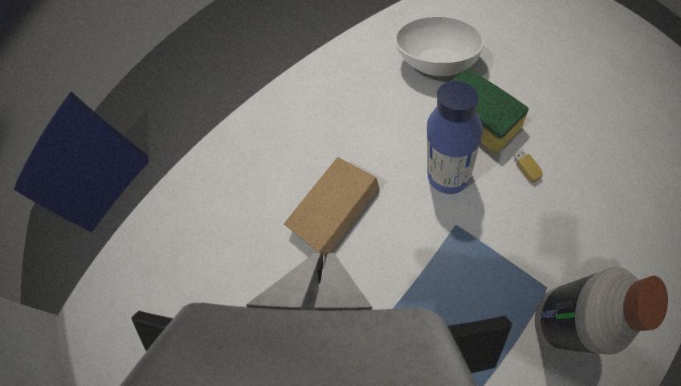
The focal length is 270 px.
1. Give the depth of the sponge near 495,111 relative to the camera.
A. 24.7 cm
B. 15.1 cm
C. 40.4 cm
A
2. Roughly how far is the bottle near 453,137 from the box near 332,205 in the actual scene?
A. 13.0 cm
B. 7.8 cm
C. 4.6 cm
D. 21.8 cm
A
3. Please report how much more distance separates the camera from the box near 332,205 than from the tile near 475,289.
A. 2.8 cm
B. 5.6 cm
B
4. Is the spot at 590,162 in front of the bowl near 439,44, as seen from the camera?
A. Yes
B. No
A
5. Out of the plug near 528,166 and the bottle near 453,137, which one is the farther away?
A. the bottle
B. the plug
B
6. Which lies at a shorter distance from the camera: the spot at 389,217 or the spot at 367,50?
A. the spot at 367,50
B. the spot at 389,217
B
